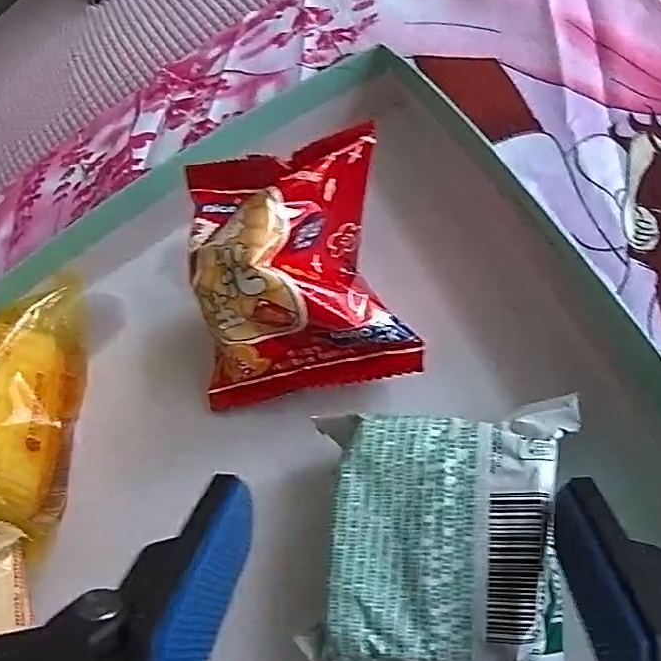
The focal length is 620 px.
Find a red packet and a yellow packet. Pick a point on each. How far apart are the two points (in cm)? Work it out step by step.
Red packet: pixel (288, 307), depth ≈ 16.2 cm
Yellow packet: pixel (12, 406), depth ≈ 18.0 cm
Gap in the image plane ≈ 10.8 cm
Depth gap = 18.0 - 16.2 = 1.8 cm
Straight-line distance = √(gap in the image plane² + depth gap²) = √(10.8² + 1.8²) = 10.9 cm
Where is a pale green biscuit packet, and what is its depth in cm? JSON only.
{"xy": [444, 563], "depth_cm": 12.4}
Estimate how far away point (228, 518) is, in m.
0.102
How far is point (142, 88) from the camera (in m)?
0.349
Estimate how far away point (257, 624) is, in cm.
15.5
